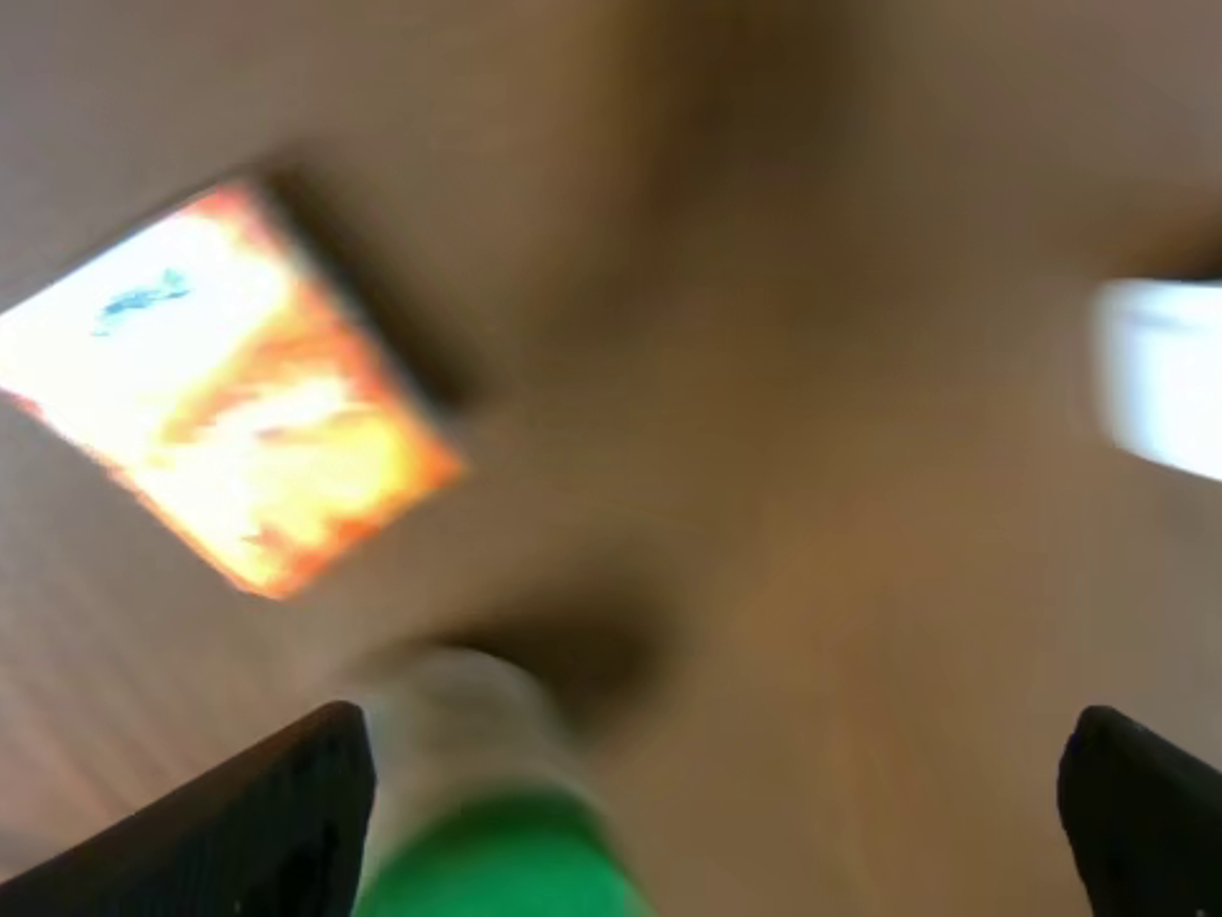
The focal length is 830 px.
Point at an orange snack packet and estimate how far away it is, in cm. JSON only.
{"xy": [192, 357], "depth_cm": 18.0}
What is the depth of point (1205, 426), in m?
0.327
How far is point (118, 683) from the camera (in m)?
0.204
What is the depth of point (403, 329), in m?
0.210
